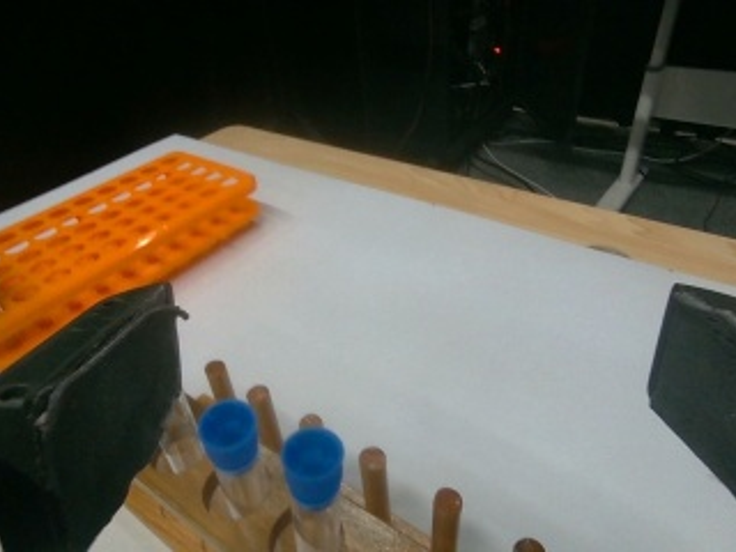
1. From the camera's point of view, how much farther is the spot at (258,141) than the spot at (226,313)? Report lengths in centimetres.
30.3cm
2. closer one? the spot at (198,293) / the spot at (608,180)
the spot at (198,293)
3. The spot at (550,509) — depth? Report lengths in centimetres.
23.9cm
4. Out of the spot at (148,86) and the spot at (679,210), which one is the farther away?
the spot at (679,210)
5. What distance is there between the spot at (550,509) and the spot at (226,313)? Report lengths in centimetres.
24.7cm
